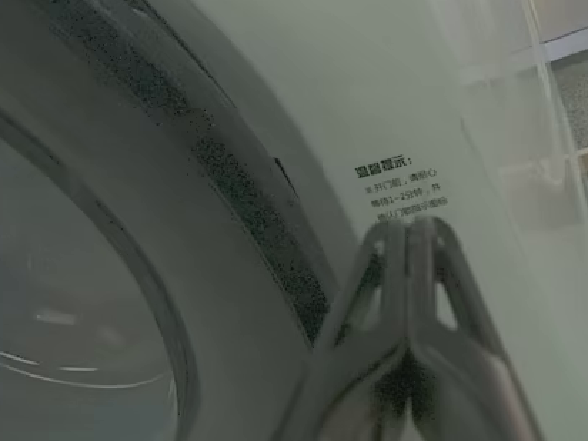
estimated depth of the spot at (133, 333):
16.5 in.
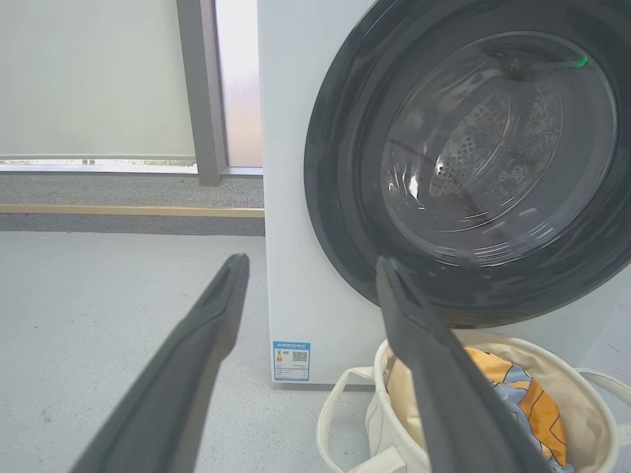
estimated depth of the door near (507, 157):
18.0 in.
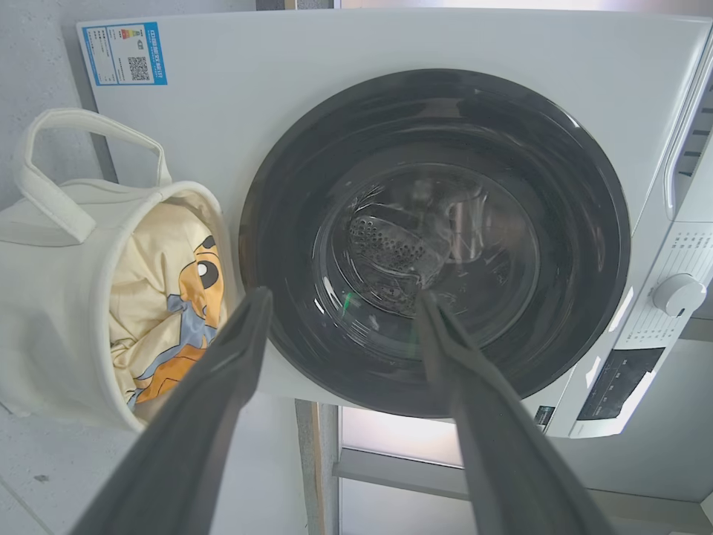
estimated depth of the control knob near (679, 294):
18.3 in.
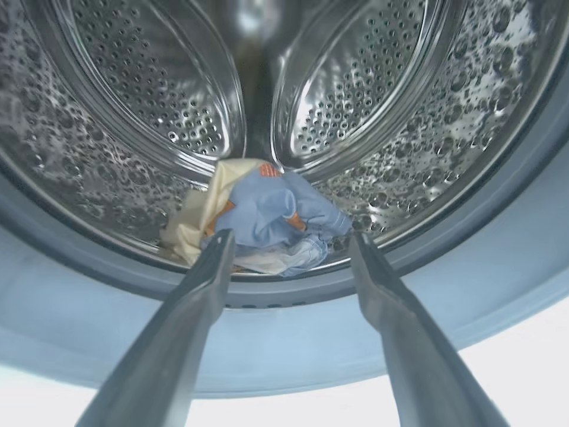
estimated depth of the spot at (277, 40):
15.0 in.
